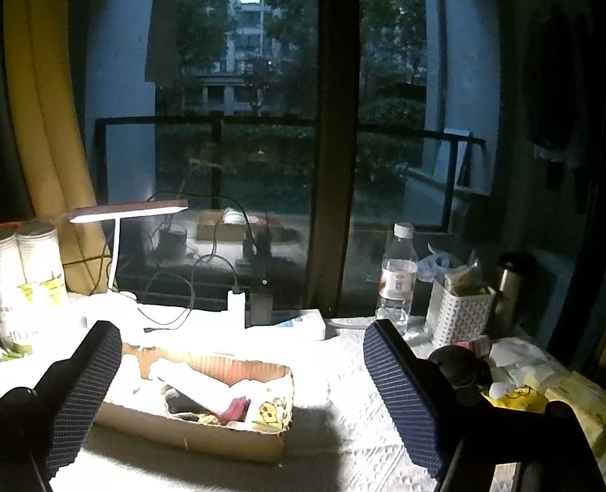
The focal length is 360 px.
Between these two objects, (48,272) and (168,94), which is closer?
(48,272)

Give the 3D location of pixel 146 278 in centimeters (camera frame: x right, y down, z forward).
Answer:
(-32.6, 7.1, 70.2)

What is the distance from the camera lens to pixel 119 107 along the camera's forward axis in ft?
2.070

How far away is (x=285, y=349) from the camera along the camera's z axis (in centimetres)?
60.8

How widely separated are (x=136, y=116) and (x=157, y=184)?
0.153 m

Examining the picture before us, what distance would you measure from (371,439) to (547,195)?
2.581 feet

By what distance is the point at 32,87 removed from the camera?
17.50 inches

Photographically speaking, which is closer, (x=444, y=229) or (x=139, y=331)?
(x=139, y=331)

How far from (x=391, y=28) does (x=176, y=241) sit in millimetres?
634

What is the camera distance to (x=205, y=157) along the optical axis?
692 millimetres

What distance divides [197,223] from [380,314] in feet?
1.317

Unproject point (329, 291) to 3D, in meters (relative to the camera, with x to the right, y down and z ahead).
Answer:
(0.057, 0.096, 0.757)

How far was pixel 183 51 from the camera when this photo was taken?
61.6 cm

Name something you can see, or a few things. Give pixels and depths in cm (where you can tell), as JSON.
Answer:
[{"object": "water bottle", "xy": [397, 278]}, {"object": "yellow-patterned cloth", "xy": [270, 412], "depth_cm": 40.7}, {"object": "desk lamp", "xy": [128, 213], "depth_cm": 40.1}, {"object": "shallow cardboard tray", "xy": [190, 435], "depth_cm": 35.5}]

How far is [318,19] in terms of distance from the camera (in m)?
0.622

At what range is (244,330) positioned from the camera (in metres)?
0.615

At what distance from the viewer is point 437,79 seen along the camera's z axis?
2.217ft

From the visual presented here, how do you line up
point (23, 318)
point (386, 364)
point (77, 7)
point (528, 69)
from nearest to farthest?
point (386, 364)
point (23, 318)
point (77, 7)
point (528, 69)
